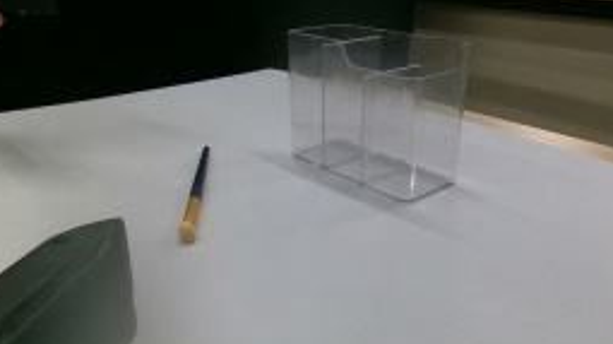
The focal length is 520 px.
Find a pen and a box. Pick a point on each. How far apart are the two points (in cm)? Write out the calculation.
Pen: at (188, 224), depth ≈ 30.5 cm
Box: at (376, 78), depth ≈ 33.5 cm
Gap in the image plane ≈ 14.5 cm
Depth gap = 33.5 - 30.5 = 3.0 cm
Straight-line distance = √(gap in the image plane² + depth gap²) = √(14.5² + 3.0²) = 14.8 cm
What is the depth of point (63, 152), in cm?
44.4
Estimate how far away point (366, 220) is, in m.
0.332
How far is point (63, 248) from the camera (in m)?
0.073
